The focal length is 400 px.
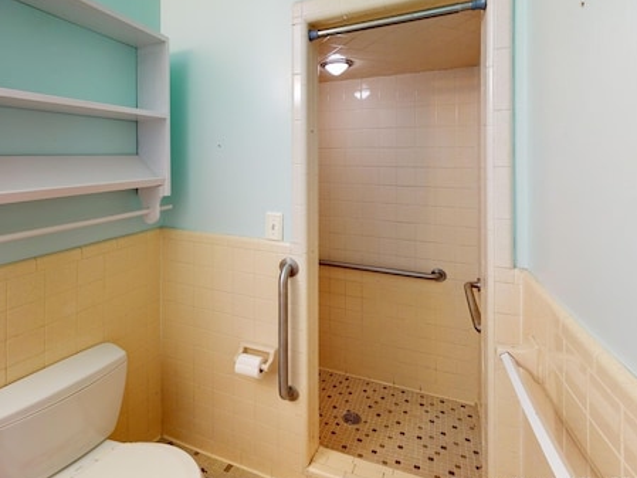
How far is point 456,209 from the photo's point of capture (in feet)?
7.53

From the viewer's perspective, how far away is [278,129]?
1.49 metres

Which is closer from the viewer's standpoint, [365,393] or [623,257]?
[623,257]

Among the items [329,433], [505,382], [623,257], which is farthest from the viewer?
[329,433]

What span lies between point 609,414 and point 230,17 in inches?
64.1

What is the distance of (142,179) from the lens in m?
1.38

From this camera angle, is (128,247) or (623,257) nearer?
(623,257)

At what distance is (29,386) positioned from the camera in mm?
1113

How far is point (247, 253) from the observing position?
1567 mm

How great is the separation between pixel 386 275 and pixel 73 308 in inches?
67.0

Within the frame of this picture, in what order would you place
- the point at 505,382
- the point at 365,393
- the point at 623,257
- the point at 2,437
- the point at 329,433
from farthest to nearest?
1. the point at 365,393
2. the point at 329,433
3. the point at 505,382
4. the point at 2,437
5. the point at 623,257

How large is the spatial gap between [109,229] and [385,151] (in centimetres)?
160

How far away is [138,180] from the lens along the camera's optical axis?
1.35 metres

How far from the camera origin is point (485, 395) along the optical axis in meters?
1.34

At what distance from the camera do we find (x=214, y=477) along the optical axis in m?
1.59

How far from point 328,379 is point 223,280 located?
126cm

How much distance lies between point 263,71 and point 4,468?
4.83 feet

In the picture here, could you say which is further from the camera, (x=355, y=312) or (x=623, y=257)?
(x=355, y=312)

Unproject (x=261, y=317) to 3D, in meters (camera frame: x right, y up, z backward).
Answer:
(-0.23, -0.31, -1.56)

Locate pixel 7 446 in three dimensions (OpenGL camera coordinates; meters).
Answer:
(-0.82, -0.55, -0.99)

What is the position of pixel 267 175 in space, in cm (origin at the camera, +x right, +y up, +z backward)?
(-20, 24, -152)

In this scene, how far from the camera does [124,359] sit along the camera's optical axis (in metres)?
1.37

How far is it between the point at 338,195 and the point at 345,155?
25cm
